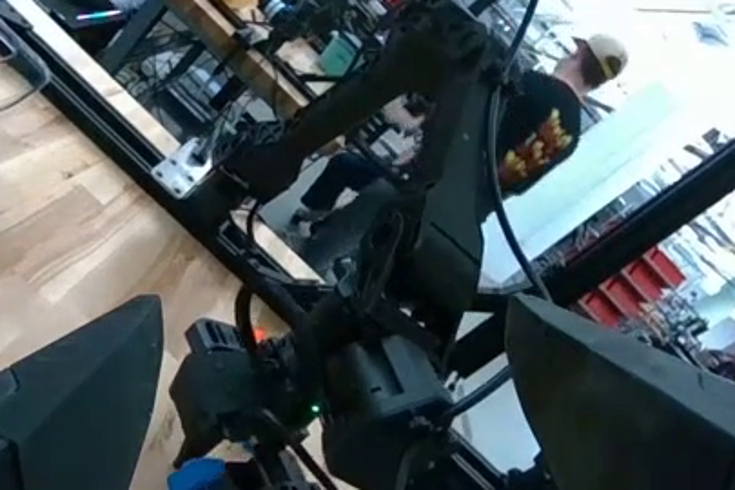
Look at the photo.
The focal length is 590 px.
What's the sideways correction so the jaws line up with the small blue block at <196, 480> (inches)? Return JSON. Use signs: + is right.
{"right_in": -3.0}

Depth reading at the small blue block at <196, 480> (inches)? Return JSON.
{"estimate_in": 17.0}

